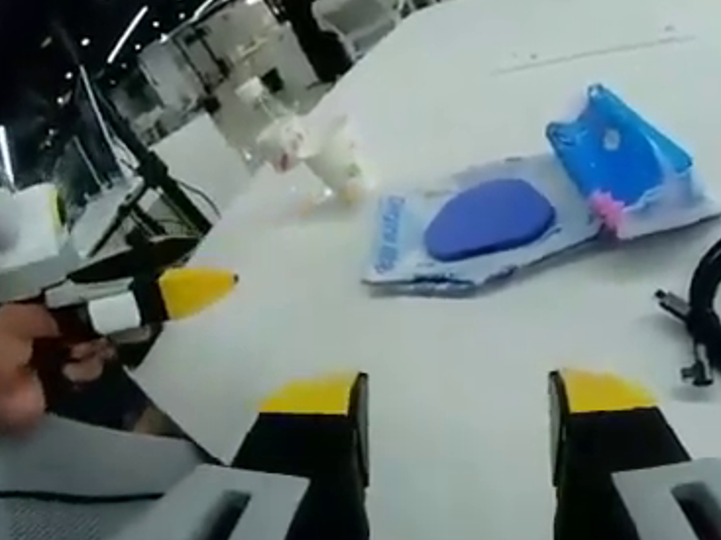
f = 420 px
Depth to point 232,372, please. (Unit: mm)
about 403 mm
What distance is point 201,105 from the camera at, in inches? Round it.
about 217 in
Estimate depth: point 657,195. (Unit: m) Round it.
about 0.19 m
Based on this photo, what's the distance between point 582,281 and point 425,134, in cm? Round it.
about 32 cm
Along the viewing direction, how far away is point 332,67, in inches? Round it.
about 137 in
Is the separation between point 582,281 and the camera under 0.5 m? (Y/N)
Y
